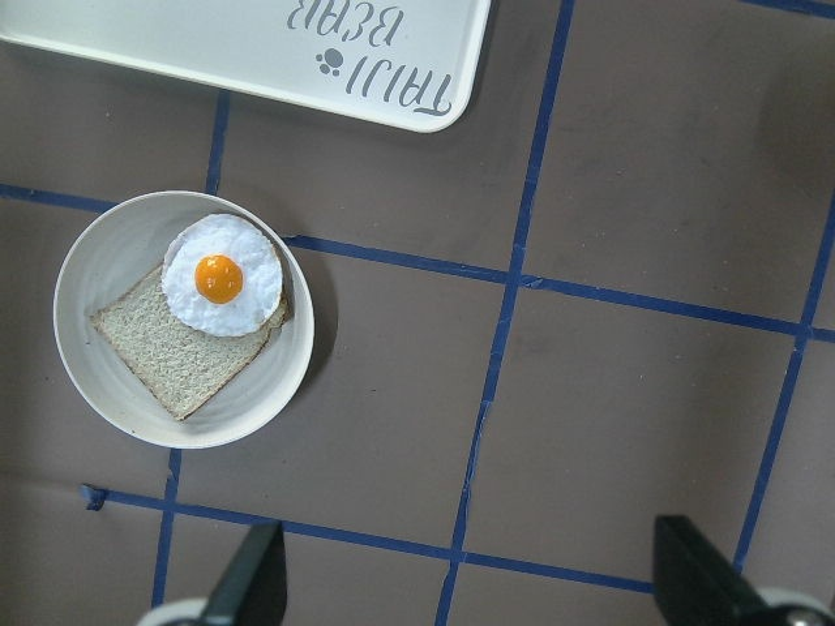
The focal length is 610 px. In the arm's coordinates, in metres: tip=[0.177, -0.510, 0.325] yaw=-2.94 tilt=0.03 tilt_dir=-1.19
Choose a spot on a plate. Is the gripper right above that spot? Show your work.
Plate: at (125, 241)
Going straight down, the gripper lands at: (438, 349)
Gap right in the image ≈ -0.241 m
Gap up in the image ≈ 0.094 m
Image right, in the arm's axes = (cos(yaw), sin(yaw)) = (cos(-2.94), sin(-2.94)) = (-0.980, -0.200)
Image up, in the arm's axes = (-sin(yaw), cos(yaw)) = (0.200, -0.980)
Move = gap right × image right + gap up × image up = -0.241 × (-0.980, -0.200) + 0.094 × (0.200, -0.980) = (0.255, -0.044) m
Goal = tip + move = (0.177, -0.510) + (0.255, -0.044) = (0.432, -0.554) m
Length of the move = √(0.255² + (-0.044)²) = 0.259 m
Lined up (within 0.02 m)? 0.259 ≥ 0.02, so no
